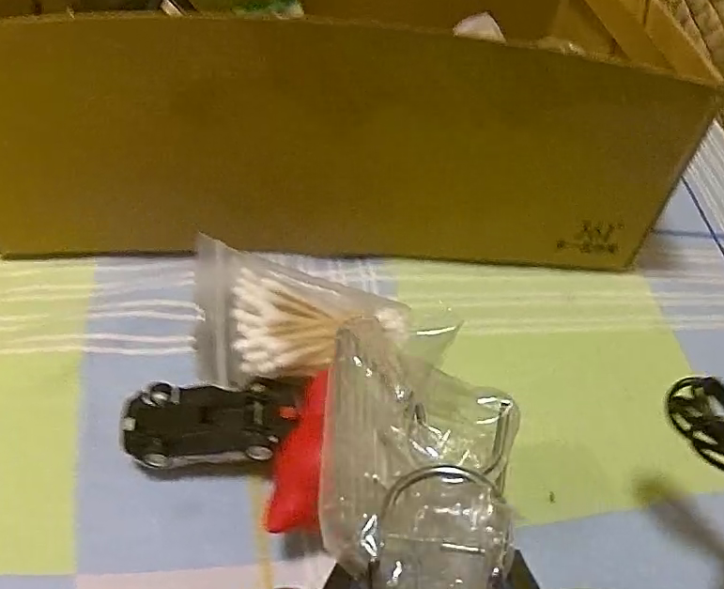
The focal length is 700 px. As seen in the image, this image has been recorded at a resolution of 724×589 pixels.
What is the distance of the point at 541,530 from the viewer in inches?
10.32

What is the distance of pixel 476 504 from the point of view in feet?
0.442

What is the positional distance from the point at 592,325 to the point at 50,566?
0.898ft

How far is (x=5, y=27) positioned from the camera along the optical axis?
0.738ft

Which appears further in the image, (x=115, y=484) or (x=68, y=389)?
(x=68, y=389)

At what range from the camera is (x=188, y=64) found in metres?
0.251

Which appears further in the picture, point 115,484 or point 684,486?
point 684,486

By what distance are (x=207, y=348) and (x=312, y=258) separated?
10.0cm

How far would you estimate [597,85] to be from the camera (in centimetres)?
27.3

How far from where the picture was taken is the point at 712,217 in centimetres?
43.0

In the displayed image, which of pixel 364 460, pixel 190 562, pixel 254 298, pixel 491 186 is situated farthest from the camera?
pixel 491 186

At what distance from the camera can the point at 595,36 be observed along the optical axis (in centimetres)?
40.2

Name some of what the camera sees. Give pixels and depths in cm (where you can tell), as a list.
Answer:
- clear plastic packet (427, 496)
- cardboard box (315, 148): 29.0 cm

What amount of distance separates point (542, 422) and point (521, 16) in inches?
12.11

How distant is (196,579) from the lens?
0.230 metres

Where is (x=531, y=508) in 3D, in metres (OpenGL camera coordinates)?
(0.068, -0.086, -0.268)

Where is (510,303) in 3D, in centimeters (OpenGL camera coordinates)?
(7.3, -0.4, -34.4)

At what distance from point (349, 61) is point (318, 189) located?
0.219ft
